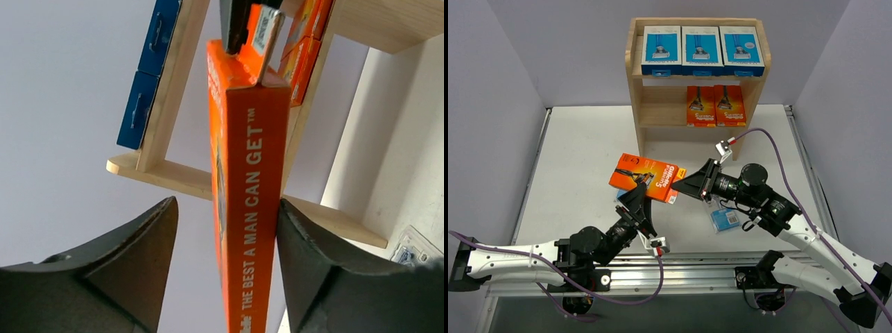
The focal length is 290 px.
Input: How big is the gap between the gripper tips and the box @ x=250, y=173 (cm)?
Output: 3.8
